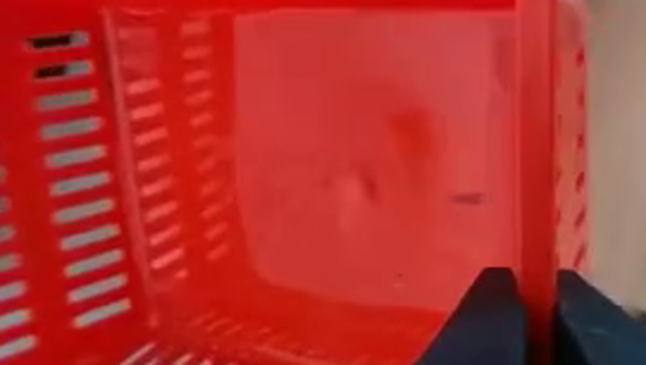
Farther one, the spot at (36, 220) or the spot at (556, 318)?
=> the spot at (36, 220)
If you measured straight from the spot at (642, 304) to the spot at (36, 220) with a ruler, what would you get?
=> 32.2 centimeters
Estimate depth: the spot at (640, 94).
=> 42.3 centimeters
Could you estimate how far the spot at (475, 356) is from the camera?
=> 7.5 centimeters
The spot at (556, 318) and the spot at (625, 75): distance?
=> 38.3 centimeters
